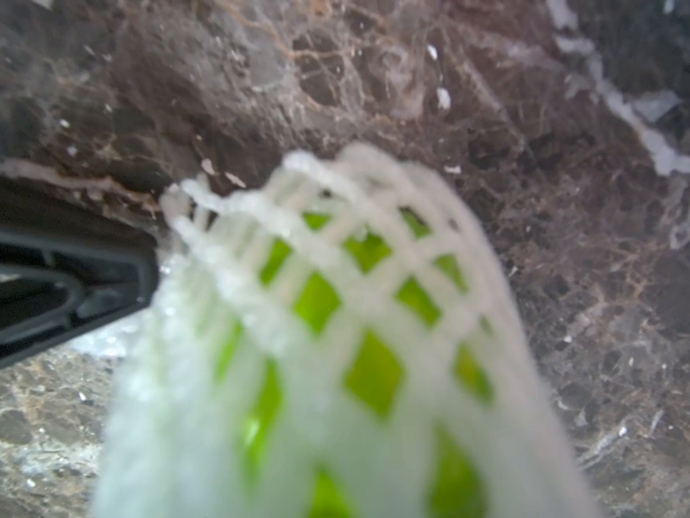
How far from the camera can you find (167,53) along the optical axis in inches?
3.41

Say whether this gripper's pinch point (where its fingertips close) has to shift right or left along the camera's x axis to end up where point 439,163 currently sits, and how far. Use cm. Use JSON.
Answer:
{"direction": "right", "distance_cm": 3.0}

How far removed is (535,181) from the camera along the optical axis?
0.10 metres

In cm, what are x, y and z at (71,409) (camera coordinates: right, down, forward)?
(-10.9, 5.6, 11.3)

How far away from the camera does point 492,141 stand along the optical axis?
93 millimetres

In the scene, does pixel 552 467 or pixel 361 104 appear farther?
pixel 552 467

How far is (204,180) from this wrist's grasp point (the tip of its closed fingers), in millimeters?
89

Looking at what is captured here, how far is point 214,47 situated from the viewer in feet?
0.28

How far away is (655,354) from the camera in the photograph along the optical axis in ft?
0.36

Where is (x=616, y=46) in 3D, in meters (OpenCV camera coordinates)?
(0.080, -0.058, 0.088)

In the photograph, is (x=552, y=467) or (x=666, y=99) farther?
(x=552, y=467)

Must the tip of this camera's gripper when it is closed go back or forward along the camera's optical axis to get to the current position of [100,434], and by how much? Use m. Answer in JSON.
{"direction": "forward", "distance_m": 0.022}

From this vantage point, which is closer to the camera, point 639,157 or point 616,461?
point 639,157

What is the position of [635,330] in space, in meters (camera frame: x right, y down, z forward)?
(0.108, 0.025, 0.109)

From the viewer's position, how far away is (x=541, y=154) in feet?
0.31

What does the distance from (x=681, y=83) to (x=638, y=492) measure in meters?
0.15

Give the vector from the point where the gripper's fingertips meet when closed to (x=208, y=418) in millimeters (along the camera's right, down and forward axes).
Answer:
(-36, -14, -19)

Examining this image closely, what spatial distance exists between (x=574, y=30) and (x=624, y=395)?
0.12 m

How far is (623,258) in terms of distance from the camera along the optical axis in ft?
0.34

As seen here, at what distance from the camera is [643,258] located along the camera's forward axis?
0.10 meters

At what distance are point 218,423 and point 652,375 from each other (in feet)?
0.52

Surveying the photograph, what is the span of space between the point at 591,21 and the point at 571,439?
0.459ft

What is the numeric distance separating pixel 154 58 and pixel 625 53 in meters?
0.14

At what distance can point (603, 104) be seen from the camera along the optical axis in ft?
0.30
